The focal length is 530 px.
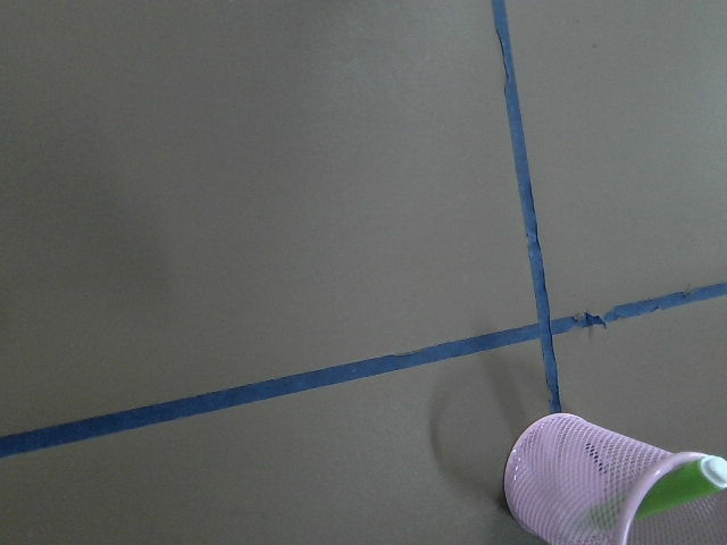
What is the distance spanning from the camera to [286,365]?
0.294 m

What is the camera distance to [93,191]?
0.263 m

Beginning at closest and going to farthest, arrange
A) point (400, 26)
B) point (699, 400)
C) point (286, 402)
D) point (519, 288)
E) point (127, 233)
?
1. point (127, 233)
2. point (286, 402)
3. point (400, 26)
4. point (519, 288)
5. point (699, 400)

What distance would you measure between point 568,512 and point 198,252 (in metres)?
0.244

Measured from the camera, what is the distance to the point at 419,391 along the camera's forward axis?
0.321 meters

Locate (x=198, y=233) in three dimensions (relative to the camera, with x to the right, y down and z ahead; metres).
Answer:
(-0.088, -0.022, 0.279)

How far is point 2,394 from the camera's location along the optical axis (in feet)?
0.820

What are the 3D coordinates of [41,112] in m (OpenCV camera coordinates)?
(-0.157, -0.079, 0.255)

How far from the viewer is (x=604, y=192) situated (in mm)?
367

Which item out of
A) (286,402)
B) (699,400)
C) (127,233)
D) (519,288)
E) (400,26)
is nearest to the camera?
(127,233)

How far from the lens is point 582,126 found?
1.183ft

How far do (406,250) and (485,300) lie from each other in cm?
6.3

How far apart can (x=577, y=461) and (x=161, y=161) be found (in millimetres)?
280

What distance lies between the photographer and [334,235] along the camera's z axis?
30.4cm

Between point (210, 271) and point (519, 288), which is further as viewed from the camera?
point (519, 288)

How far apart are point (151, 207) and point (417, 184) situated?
0.151 meters

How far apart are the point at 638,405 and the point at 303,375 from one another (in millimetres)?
246

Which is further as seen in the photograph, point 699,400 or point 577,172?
point 699,400

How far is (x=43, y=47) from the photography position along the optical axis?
256 mm

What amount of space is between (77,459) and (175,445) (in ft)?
0.150

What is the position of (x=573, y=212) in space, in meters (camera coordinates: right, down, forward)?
(0.142, -0.042, 0.358)

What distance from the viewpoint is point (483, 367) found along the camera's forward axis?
33.5 cm
